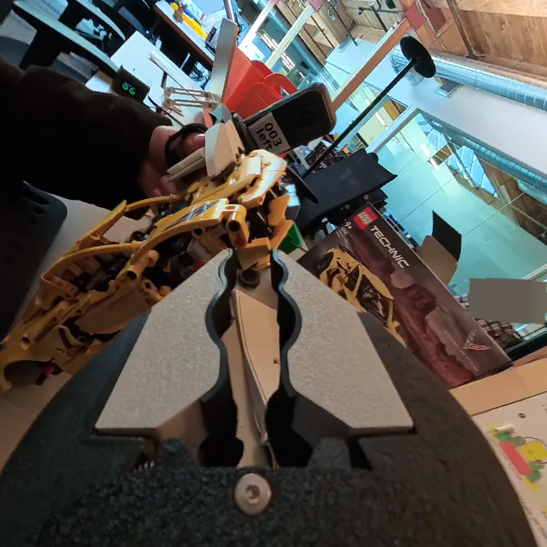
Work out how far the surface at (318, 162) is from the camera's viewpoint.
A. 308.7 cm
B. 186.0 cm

A

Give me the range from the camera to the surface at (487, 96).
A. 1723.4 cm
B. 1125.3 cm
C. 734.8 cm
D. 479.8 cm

D

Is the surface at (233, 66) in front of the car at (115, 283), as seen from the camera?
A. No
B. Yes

A

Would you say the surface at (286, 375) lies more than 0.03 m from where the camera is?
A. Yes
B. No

A

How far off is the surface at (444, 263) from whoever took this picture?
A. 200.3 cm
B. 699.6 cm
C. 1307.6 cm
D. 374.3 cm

A

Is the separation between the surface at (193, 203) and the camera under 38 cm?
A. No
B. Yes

B

